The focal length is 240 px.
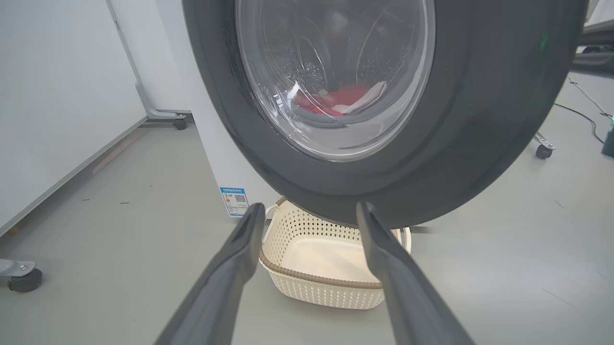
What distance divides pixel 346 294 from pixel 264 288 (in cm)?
20.4

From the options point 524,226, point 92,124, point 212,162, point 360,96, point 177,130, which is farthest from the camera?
point 177,130

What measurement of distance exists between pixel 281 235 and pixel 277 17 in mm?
423

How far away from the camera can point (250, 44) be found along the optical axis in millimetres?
390

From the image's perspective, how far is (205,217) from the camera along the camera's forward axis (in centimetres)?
68.1

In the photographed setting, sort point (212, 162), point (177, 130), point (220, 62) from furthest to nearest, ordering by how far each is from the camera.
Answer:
point (177, 130), point (212, 162), point (220, 62)

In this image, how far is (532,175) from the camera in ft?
2.715

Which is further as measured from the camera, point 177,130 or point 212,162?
point 177,130

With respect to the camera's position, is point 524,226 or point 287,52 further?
point 524,226

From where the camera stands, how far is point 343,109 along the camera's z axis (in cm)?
46.0

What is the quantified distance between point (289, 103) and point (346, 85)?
0.116 m

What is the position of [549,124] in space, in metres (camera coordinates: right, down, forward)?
(1.237, -0.311, 1.150)

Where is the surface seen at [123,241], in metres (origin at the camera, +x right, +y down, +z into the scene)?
(-0.499, 0.153, 0.613)

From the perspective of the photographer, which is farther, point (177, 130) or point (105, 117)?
point (177, 130)

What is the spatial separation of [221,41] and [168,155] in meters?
0.740

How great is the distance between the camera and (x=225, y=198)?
23.63 inches

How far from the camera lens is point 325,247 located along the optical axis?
58.4cm

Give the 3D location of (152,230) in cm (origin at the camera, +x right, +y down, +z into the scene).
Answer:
(-43.5, 12.9, 64.1)

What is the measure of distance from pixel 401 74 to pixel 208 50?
321mm

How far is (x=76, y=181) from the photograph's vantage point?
82.3cm

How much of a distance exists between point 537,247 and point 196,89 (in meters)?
0.884

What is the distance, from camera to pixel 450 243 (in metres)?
0.604

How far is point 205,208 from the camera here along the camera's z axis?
0.710 meters
